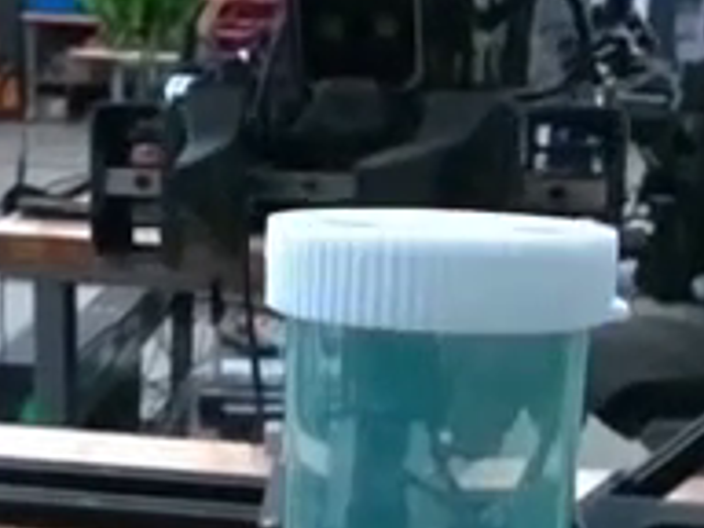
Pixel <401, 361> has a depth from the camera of 8.8 centimetres.
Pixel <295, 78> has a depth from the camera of 41.5 centimetres.
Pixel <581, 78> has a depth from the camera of 42.8 centimetres.
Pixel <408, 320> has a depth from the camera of 8.7 centimetres.
